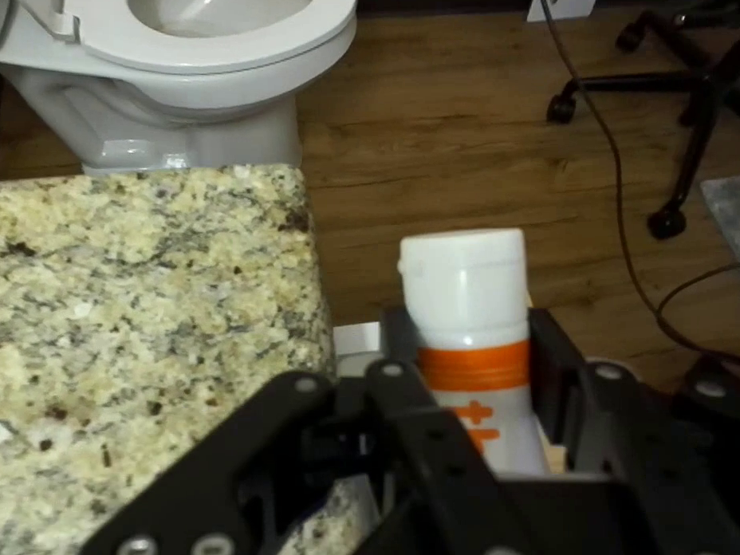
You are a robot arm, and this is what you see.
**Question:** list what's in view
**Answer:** Gripper, white and orange container, stone counter, toilet, chair base, cable, wood-look floor

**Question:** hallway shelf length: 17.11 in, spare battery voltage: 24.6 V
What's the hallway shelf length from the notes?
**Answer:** 17.11 in

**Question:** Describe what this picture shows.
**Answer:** A black gripper is holding a white container with an orange band beside a speckled stone counter, with a toilet and a wheeled chair base on the wood-look floor behind.

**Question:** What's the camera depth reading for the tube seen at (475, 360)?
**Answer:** That's 15.1 cm.

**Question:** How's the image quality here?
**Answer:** It's a bit soft and grainy, with dim indoor light, but the main things are clear enough.

